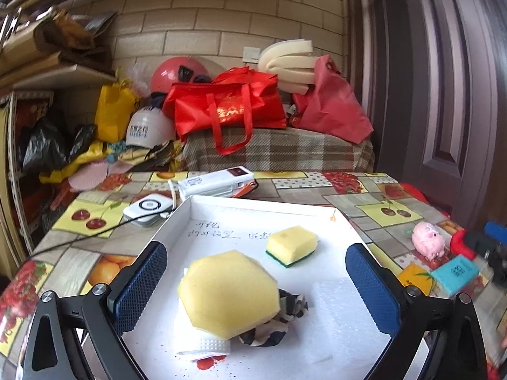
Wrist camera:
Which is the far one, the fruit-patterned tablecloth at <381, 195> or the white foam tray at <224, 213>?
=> The more distant is the fruit-patterned tablecloth.
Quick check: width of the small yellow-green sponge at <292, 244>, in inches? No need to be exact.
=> 2 inches
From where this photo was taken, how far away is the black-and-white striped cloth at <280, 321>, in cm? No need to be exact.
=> 14 centimetres, roughly.
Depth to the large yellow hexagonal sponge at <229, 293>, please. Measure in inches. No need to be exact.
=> Estimated at 5 inches.
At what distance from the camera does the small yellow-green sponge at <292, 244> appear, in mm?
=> Close to 252 millimetres.
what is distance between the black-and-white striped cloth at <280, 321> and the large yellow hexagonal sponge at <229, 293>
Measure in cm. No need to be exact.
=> Looks like 5 centimetres.
